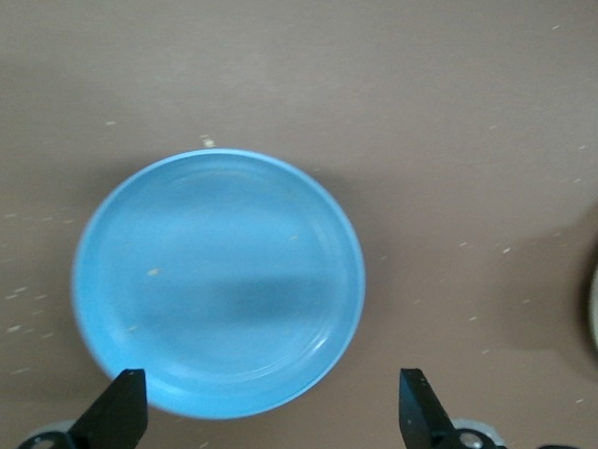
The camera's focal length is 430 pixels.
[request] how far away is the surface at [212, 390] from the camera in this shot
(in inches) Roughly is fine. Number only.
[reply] 13
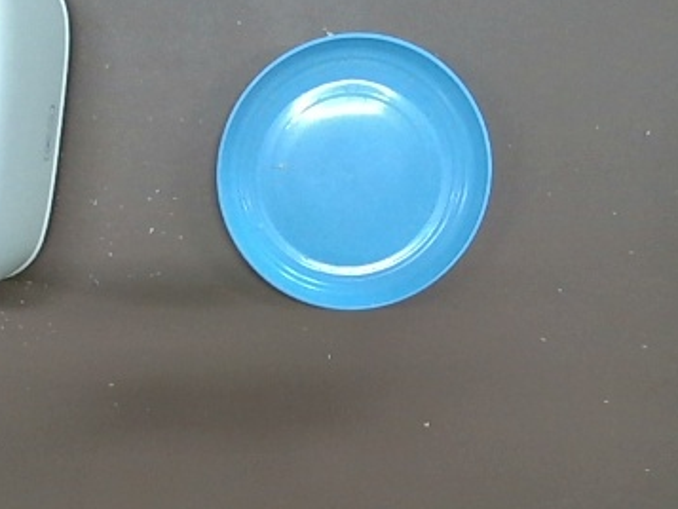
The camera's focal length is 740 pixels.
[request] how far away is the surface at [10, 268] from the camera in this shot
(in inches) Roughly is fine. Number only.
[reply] 19
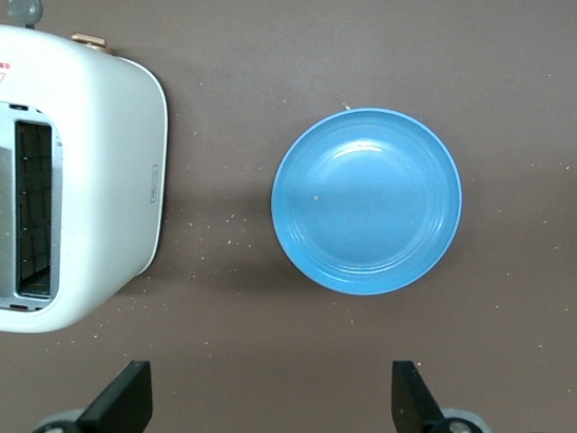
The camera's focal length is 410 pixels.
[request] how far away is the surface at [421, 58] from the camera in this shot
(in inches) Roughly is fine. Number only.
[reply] 16
